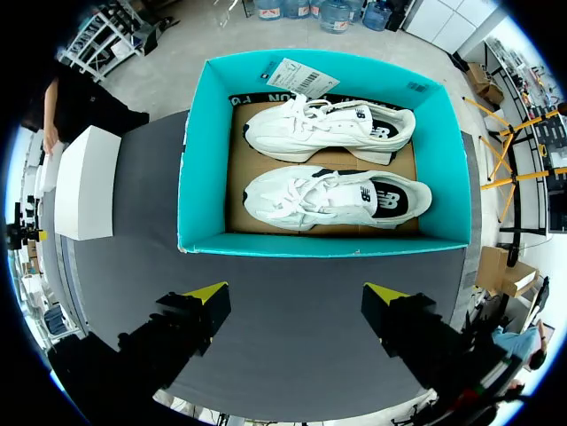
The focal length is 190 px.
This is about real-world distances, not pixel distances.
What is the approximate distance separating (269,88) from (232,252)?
292mm

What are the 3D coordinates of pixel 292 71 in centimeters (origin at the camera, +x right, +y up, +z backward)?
(-0.7, 23.8, -23.3)

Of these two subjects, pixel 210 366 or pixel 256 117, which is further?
pixel 210 366

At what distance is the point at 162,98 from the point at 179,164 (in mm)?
236

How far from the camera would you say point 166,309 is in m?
0.06

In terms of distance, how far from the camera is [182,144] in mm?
342

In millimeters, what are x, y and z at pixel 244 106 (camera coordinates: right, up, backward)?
(-110, 237, -332)

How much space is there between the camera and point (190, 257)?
0.34 m

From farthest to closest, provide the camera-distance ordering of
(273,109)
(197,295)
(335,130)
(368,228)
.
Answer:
(368,228), (273,109), (335,130), (197,295)

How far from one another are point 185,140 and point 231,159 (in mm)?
151

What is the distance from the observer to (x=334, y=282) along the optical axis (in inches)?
13.55

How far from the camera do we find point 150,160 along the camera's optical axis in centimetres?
34.2

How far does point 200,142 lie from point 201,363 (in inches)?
21.19

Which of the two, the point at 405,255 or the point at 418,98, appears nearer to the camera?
the point at 418,98

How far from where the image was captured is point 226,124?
305mm

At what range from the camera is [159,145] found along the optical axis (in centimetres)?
34.2

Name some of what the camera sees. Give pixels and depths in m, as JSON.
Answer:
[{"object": "shoebox", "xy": [202, 160], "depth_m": 0.234}, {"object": "paper tag", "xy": [297, 79], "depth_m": 0.255}]

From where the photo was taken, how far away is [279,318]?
0.34 meters
